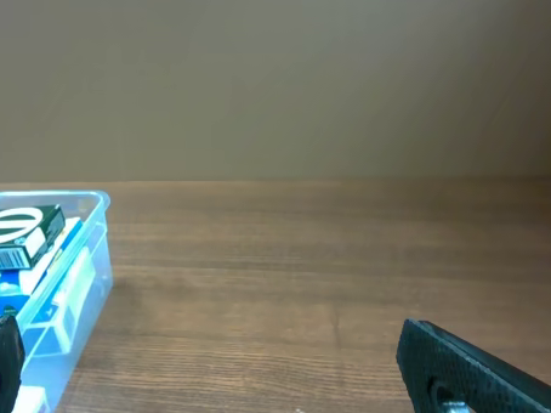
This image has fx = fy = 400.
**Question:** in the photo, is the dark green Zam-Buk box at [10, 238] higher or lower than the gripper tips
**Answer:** higher

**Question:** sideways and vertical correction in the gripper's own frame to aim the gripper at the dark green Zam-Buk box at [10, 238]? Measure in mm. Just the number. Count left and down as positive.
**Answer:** [+166, +89]

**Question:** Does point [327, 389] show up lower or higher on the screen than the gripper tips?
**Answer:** lower

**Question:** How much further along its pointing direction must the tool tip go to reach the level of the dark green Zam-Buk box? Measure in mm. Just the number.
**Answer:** 191

